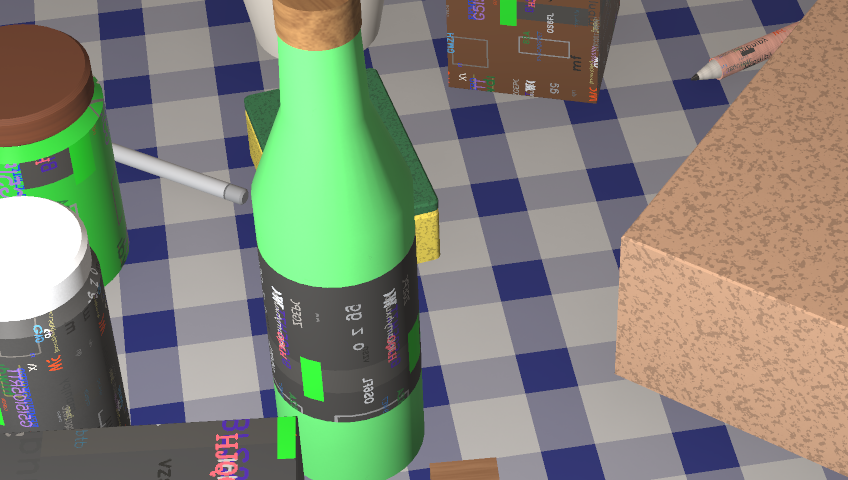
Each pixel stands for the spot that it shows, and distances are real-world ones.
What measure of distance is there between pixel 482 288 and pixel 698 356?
0.118m

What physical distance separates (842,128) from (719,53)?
0.175 meters

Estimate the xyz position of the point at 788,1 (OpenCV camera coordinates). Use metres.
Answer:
(0.186, -0.122, 1.070)

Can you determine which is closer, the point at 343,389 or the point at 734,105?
the point at 343,389

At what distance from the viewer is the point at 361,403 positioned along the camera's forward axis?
0.816m

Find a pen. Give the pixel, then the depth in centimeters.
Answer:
(180, 174), 97.9 centimeters

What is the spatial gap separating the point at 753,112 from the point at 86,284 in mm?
289

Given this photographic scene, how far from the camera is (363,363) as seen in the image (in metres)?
0.800

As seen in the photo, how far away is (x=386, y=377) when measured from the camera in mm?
812

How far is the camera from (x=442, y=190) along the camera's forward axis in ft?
3.202

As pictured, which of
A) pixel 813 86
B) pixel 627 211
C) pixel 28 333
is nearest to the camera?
pixel 28 333

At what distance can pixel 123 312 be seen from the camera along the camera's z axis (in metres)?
0.925

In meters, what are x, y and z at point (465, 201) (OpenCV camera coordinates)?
(0.019, -0.018, 0.970)

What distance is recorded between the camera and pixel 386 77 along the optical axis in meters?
1.036

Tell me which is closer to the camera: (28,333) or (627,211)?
(28,333)

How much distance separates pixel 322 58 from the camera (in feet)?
2.347

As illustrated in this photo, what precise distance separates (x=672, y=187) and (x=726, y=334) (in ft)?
0.212

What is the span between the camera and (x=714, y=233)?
32.76 inches
